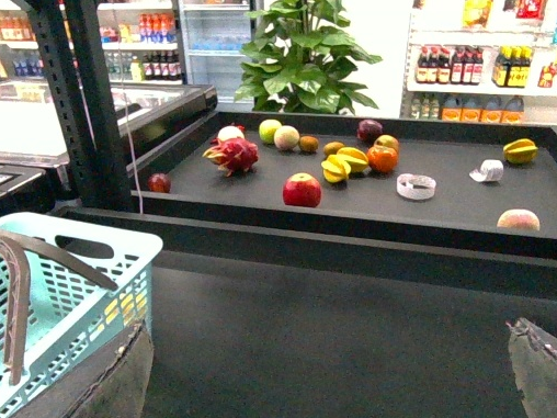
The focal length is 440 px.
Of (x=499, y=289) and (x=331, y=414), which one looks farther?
(x=499, y=289)

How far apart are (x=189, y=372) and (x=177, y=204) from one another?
436mm

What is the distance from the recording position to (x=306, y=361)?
62.1 cm

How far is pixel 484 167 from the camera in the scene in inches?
44.34

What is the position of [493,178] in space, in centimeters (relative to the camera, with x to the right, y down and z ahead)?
(55.4, -7.9, 111.5)

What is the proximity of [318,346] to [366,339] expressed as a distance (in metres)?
0.075

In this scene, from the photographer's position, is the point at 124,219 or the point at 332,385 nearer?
the point at 332,385

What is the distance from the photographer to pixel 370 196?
108.3cm

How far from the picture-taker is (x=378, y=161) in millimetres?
1204

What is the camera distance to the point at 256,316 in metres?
0.706

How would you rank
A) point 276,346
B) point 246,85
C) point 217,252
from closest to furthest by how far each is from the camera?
1. point 276,346
2. point 217,252
3. point 246,85

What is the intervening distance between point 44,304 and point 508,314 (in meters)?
0.733

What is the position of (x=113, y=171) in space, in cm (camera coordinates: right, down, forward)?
(-34.8, -7.8, 92.9)

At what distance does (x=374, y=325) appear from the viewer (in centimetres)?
67.8

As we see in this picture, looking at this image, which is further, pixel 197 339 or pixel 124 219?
pixel 124 219

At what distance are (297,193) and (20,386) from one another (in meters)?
0.738

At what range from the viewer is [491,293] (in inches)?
29.00

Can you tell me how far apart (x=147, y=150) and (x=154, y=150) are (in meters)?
0.032

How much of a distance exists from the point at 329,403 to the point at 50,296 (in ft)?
1.443

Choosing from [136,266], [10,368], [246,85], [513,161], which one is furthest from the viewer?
[246,85]

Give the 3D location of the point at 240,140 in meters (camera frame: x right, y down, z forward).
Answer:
(-0.109, -0.194, 1.270)

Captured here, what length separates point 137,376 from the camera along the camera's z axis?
0.291 feet

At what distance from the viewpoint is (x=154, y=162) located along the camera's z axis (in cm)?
119.4
